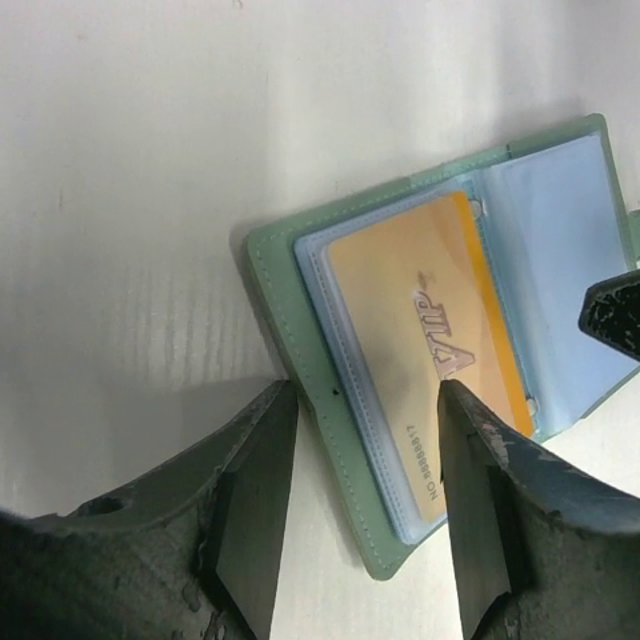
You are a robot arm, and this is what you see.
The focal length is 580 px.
How far away from the viewer does the gold card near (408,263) sit? Answer in a sentence.
Answer: Seen from the camera, the gold card lies at a depth of 16.6 cm.
Looking at the image, how far left or right of the fingertips is the gold card? Answer in a sentence.
Answer: To line the gripper up with the gold card, it needs to move 1.2 cm right.
